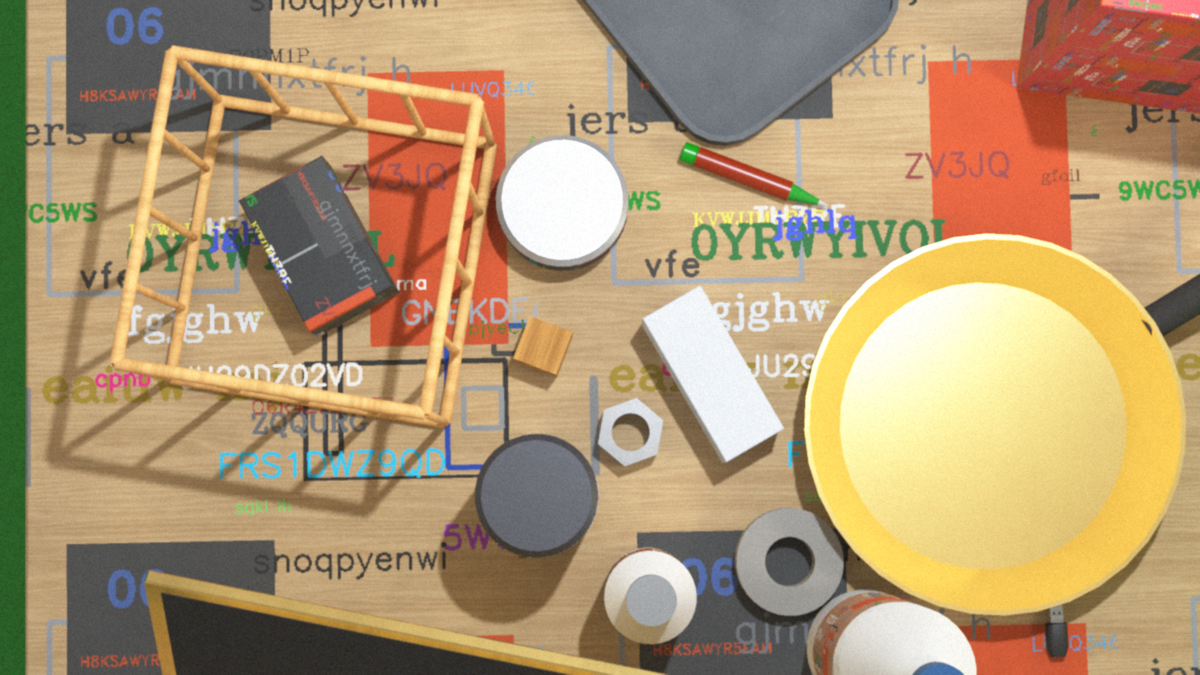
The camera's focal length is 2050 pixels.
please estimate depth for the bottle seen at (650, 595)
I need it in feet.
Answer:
From the viewpoint of this photo, the bottle seen at (650, 595) is 4.0 ft away.
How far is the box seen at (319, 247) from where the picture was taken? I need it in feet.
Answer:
The distance from the camera to the box seen at (319, 247) is 4.3 ft.
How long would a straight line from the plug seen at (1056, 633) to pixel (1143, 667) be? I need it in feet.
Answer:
The actual distance between the plug seen at (1056, 633) and pixel (1143, 667) is close to 0.2 ft.
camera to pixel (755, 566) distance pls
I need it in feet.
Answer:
The z-distance from the camera to pixel (755, 566) is 4.3 ft.
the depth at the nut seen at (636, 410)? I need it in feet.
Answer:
The nut seen at (636, 410) lies at roughly 4.3 ft from the camera.
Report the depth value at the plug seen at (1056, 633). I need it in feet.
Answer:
From the viewpoint of this photo, the plug seen at (1056, 633) is 4.3 ft away.
